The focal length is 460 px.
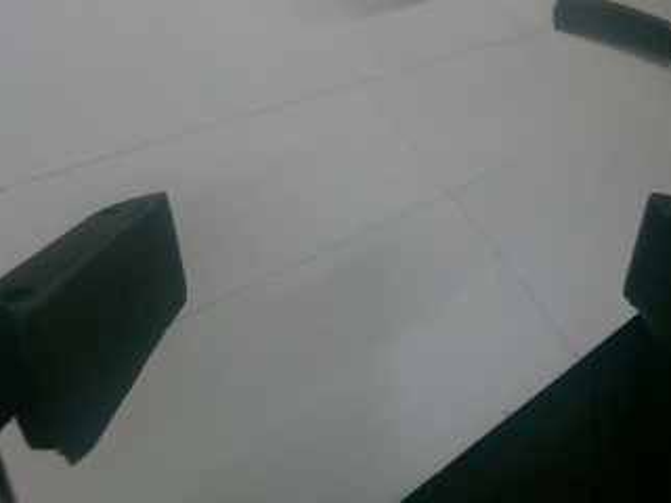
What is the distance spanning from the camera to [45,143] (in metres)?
0.230

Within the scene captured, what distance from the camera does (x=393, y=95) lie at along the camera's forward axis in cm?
28.0

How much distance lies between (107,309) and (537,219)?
234 millimetres

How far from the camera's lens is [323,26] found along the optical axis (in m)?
0.303

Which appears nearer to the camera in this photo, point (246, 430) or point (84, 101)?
point (246, 430)

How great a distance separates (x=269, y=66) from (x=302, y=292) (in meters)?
0.149

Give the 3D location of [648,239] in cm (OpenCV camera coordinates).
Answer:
(6.1, -0.2, 8.3)

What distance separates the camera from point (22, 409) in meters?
0.059

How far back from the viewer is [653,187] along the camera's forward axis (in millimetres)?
274

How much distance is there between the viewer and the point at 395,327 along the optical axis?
20.7 cm

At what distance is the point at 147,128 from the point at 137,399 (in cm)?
13.7

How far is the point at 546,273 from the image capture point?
23.2 cm

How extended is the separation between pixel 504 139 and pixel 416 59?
0.266ft

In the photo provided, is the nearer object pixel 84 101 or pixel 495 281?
pixel 495 281

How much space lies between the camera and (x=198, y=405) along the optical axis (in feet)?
0.597

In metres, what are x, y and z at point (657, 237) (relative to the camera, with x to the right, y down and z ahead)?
(0.061, -0.003, 0.081)

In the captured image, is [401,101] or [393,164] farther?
[401,101]

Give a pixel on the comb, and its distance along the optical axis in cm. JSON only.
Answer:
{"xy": [655, 34], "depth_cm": 35.0}
